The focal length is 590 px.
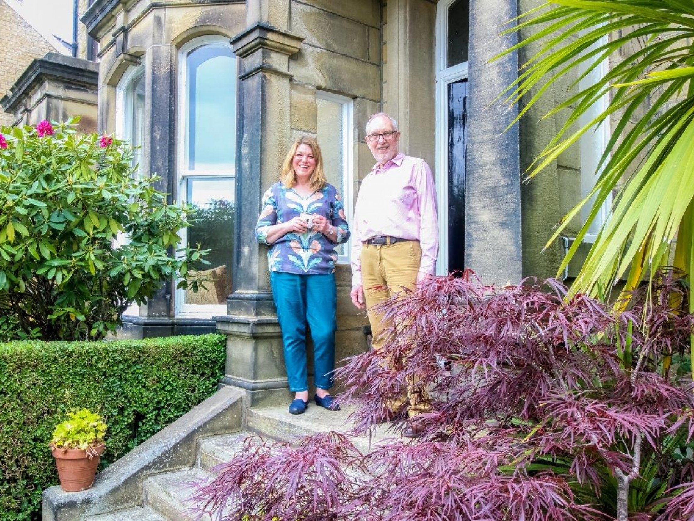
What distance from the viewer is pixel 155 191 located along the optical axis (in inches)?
190

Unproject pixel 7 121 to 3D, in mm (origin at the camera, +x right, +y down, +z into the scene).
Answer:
(-7272, -2978, 12430)

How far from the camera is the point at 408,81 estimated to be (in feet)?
16.2

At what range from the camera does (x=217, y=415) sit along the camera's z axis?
4.08 meters

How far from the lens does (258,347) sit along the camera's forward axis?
425 centimetres

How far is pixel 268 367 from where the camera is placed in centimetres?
427

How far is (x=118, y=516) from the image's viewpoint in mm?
3514

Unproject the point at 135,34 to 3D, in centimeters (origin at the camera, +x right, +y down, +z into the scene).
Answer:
(-222, -238, 614)

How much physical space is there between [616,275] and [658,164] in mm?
484

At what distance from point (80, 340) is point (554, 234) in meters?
3.77

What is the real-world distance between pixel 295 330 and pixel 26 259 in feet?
6.53

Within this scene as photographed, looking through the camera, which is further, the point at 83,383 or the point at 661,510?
the point at 83,383

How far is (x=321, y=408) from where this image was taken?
4067 mm

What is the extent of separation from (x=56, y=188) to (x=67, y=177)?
165 millimetres

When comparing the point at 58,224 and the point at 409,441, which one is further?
the point at 58,224

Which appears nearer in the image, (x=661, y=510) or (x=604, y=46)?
(x=661, y=510)

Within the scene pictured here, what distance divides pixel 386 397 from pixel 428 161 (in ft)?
10.7

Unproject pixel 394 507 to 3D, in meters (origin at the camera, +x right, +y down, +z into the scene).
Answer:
(0.13, 0.69, 1.65)

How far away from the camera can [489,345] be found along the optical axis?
1.83m

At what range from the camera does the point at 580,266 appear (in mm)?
3427

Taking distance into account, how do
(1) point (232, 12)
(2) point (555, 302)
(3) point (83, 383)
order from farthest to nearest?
(1) point (232, 12)
(3) point (83, 383)
(2) point (555, 302)

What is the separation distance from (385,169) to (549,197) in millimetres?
996

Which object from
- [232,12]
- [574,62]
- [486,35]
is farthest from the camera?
[232,12]
